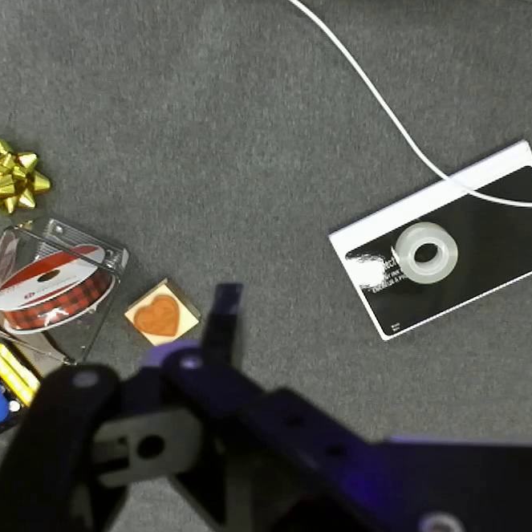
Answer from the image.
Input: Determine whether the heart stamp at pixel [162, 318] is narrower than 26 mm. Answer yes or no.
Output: no
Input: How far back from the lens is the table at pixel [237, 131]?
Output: approximately 524 mm
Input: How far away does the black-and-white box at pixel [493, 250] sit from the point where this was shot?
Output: approximately 549 mm
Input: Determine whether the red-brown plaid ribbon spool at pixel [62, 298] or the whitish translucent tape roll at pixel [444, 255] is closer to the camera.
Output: the red-brown plaid ribbon spool
